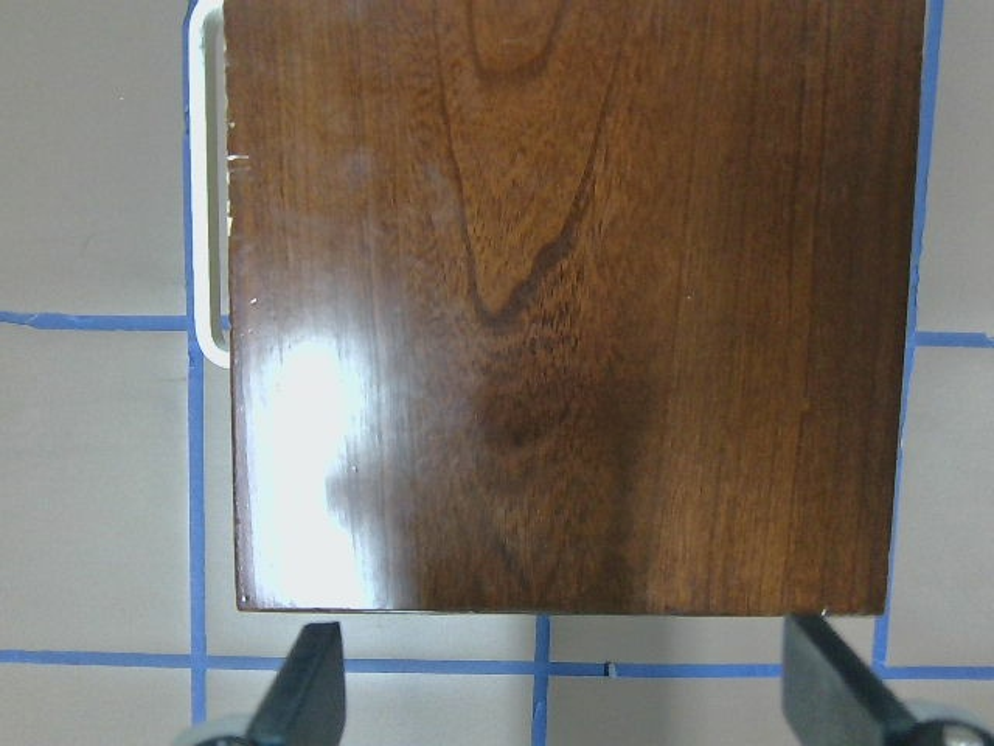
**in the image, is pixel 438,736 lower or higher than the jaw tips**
lower

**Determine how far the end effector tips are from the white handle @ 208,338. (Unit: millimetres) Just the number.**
234

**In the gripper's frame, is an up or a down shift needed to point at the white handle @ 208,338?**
up

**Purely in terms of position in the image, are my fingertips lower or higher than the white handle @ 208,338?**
lower

